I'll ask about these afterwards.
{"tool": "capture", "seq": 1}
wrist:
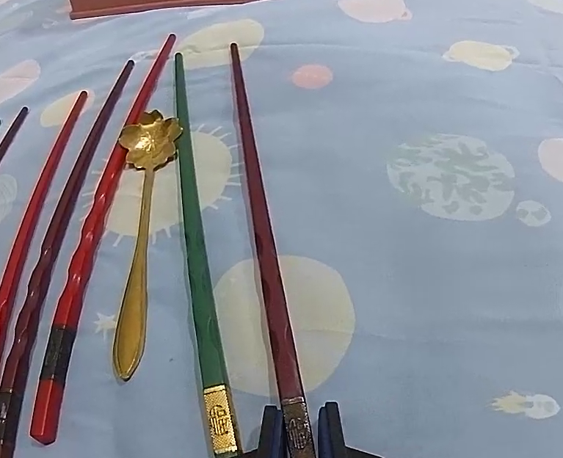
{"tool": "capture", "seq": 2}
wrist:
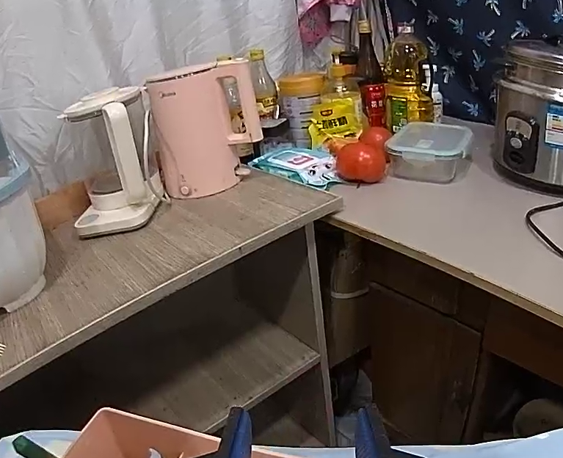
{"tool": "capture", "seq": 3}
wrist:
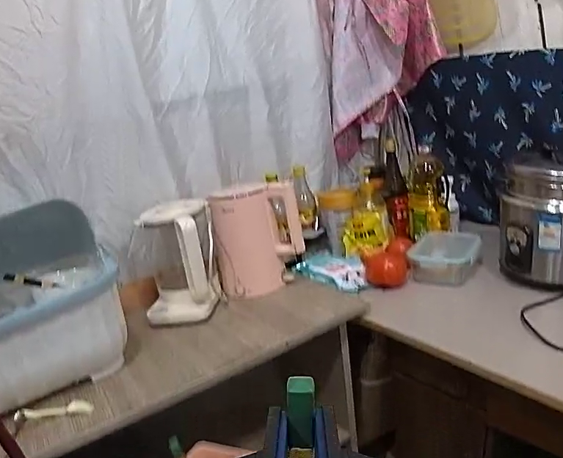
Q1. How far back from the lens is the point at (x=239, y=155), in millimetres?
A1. 1153

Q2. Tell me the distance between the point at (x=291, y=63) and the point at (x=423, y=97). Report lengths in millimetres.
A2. 440

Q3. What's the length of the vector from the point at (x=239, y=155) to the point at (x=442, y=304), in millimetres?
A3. 616

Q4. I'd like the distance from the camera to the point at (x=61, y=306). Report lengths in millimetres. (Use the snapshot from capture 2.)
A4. 566

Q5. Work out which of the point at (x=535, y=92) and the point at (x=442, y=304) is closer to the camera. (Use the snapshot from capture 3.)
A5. point at (x=442, y=304)

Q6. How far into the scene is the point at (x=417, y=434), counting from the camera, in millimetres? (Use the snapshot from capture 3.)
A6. 1003

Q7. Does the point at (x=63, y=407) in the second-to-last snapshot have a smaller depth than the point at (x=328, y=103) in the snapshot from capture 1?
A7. no

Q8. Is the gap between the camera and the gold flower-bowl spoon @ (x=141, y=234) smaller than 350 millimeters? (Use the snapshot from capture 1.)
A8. yes

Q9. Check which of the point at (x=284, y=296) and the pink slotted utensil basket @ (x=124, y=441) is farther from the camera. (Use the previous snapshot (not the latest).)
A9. point at (x=284, y=296)

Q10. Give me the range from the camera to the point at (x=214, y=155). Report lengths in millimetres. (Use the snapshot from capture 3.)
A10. 1114

